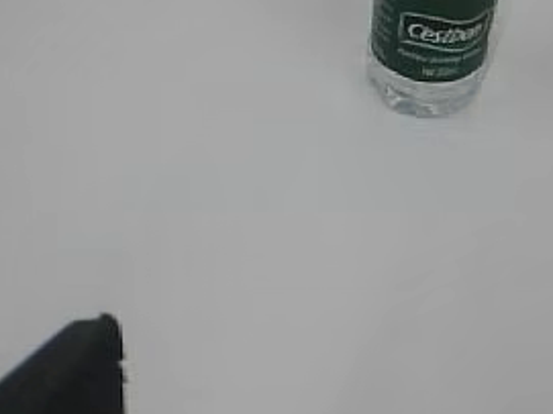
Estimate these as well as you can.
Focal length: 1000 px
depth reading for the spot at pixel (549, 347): 16.1 in
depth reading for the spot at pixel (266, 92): 19.8 in
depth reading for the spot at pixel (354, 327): 16.4 in
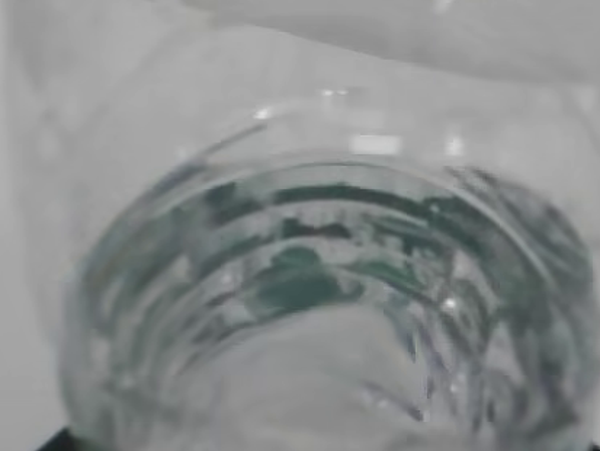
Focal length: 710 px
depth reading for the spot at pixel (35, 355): 10.8 in
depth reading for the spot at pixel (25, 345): 11.0 in
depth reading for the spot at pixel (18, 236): 13.2 in
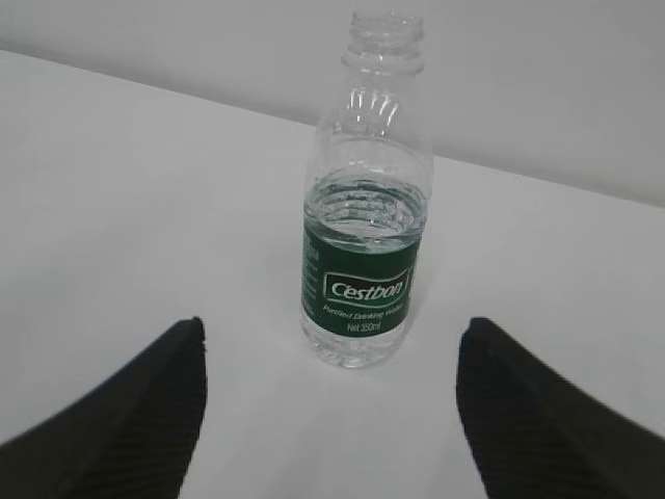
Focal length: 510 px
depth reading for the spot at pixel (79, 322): 11.7 in
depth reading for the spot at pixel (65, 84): 23.2 in
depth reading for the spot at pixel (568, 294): 13.3 in
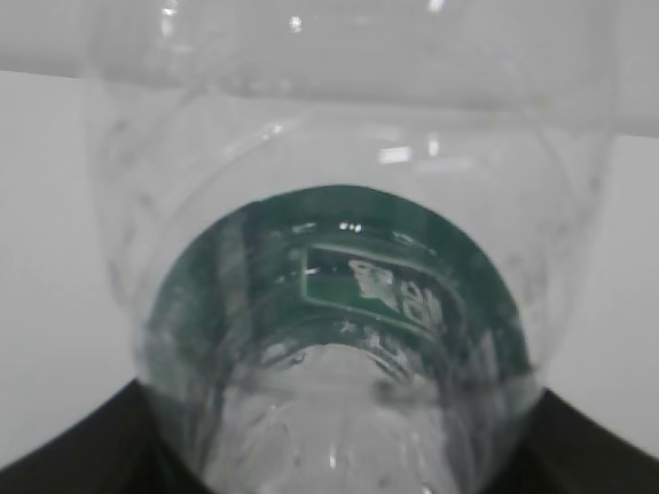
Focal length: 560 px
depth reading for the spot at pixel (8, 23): 16.9 in
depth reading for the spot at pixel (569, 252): 11.7 in
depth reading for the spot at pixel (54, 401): 9.1 in
